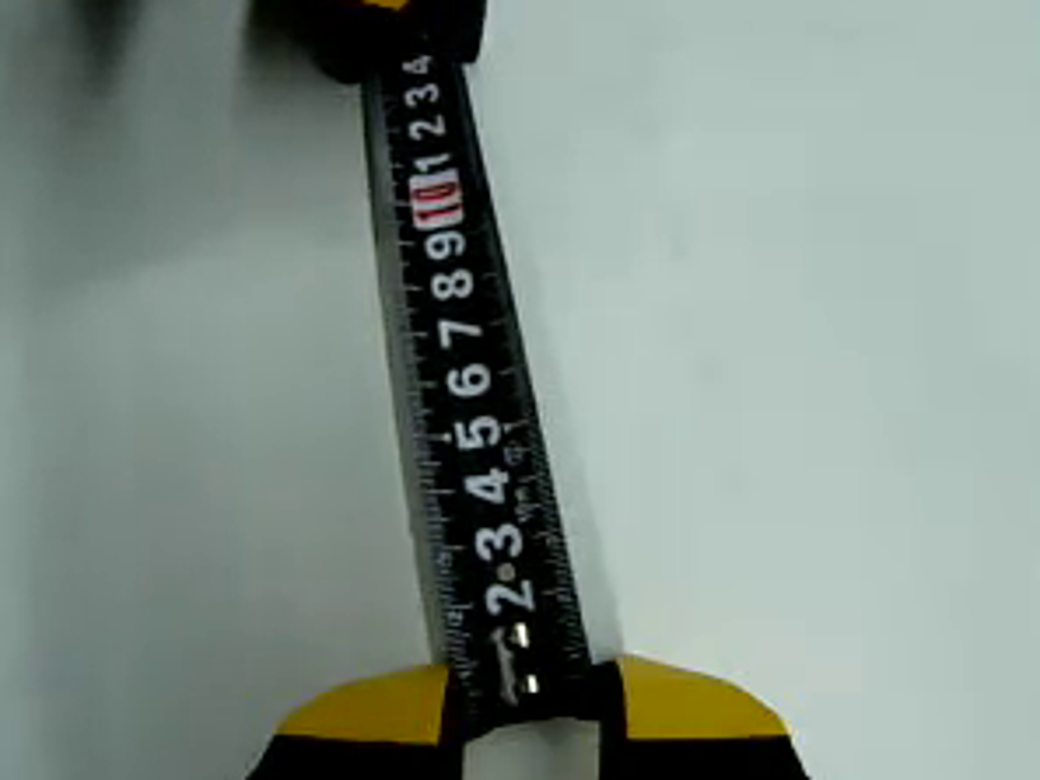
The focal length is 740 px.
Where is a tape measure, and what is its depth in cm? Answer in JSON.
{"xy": [491, 526], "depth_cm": 11.2}
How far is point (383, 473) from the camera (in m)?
0.13
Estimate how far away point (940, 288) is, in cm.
14.3
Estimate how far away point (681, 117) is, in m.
0.16
